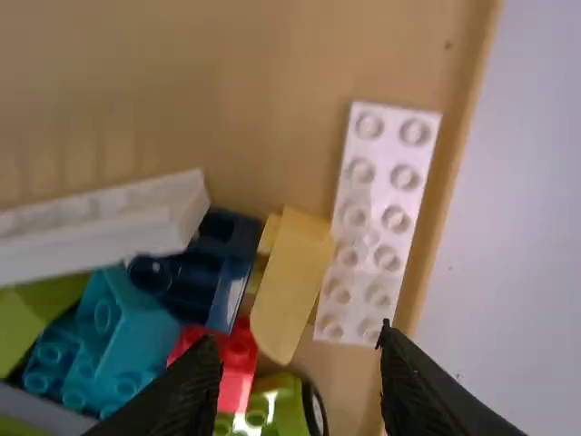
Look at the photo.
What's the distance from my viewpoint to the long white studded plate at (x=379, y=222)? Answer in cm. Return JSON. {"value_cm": 13.6}
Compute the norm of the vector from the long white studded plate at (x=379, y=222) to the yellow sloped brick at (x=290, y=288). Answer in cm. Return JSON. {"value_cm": 4.3}
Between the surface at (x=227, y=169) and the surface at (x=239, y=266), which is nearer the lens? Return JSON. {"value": "surface at (x=239, y=266)"}
